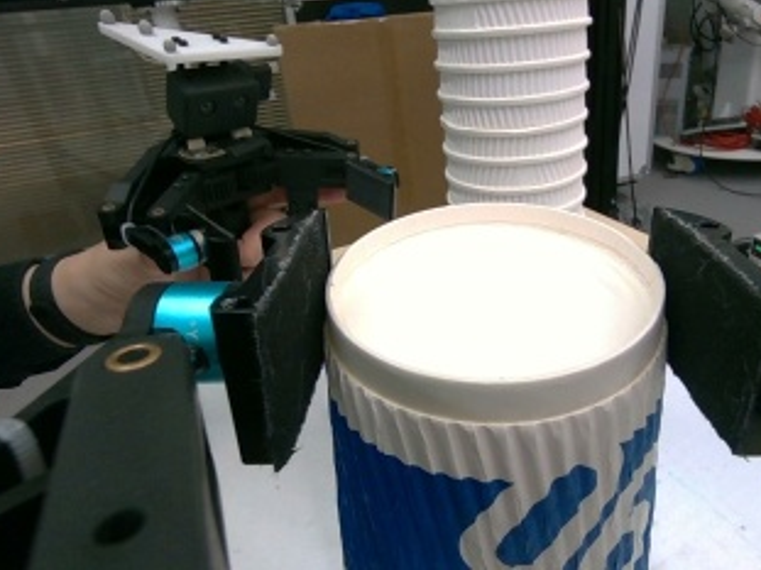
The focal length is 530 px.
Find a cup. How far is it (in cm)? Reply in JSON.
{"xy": [497, 397], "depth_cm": 7.4}
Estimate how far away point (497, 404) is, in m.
0.074
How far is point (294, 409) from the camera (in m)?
0.087
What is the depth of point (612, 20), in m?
1.309
